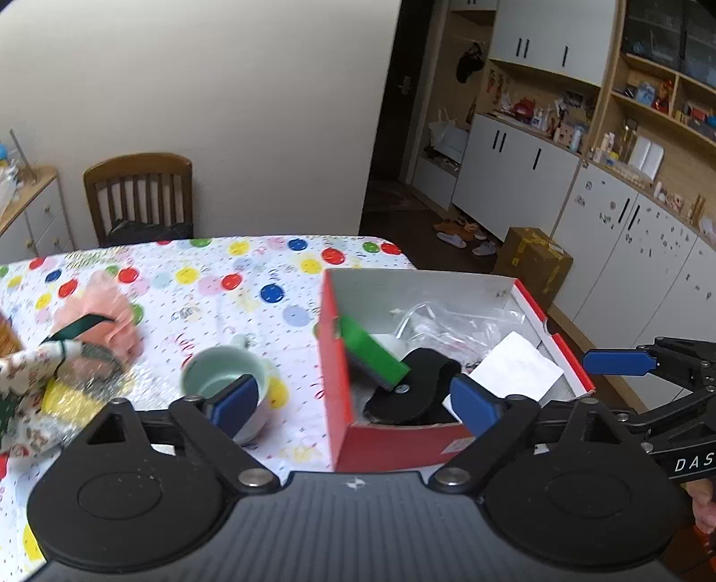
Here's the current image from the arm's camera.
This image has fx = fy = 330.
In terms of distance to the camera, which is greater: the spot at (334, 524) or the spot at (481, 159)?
the spot at (481, 159)
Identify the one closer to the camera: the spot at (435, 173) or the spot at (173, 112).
the spot at (173, 112)
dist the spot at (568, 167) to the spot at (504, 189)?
approximately 0.56 metres
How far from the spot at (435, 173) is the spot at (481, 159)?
approximately 0.61 metres
